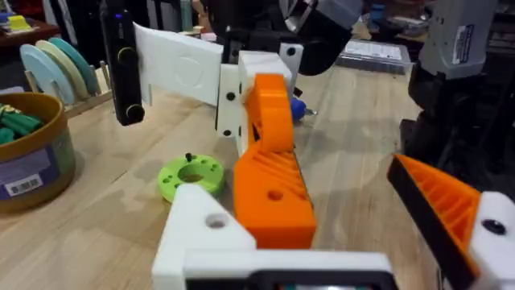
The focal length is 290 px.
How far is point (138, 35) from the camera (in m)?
0.285
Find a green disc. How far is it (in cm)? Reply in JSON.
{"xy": [199, 171], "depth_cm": 41.1}
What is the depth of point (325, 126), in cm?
54.9
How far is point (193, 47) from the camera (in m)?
0.268
